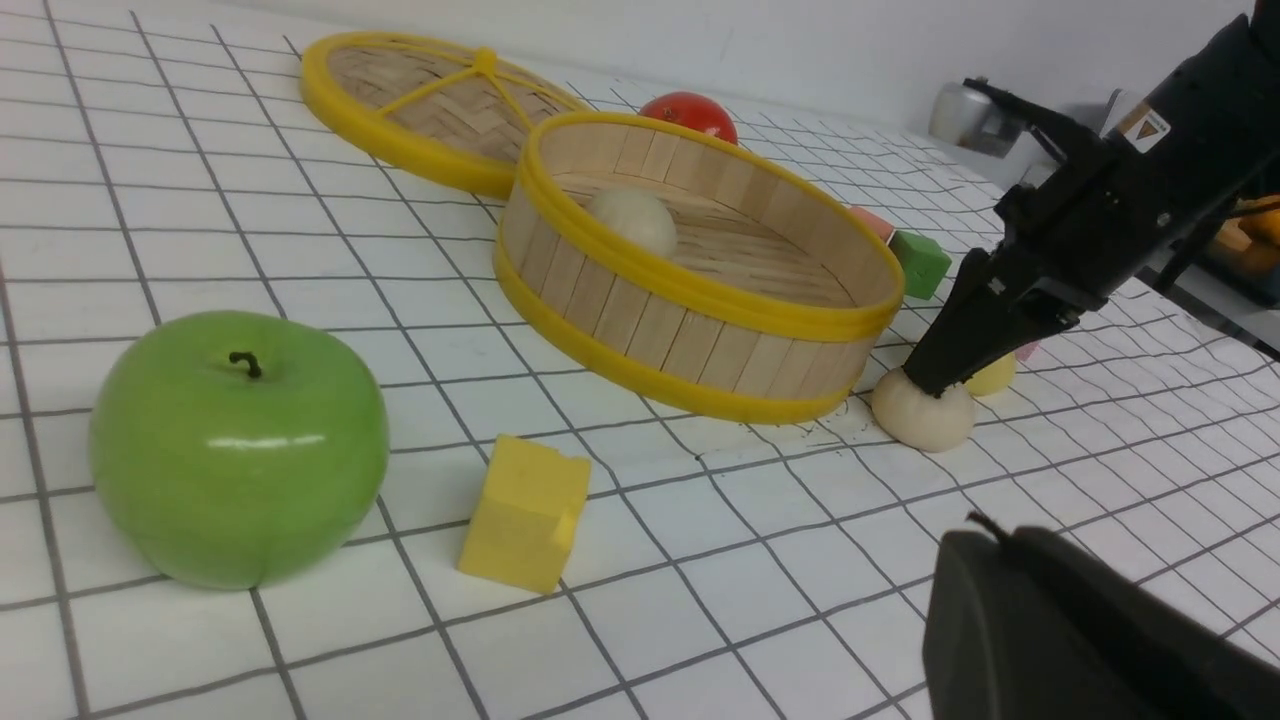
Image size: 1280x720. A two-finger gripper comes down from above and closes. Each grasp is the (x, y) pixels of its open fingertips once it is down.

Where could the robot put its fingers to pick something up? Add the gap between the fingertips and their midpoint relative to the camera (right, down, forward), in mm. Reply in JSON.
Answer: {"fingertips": [[64, 435], [405, 470]], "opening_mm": 90, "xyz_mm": [-115, 24, 260]}

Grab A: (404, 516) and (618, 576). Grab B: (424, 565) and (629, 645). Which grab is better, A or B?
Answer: A

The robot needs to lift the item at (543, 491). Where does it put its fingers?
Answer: [[440, 507], [593, 551]]

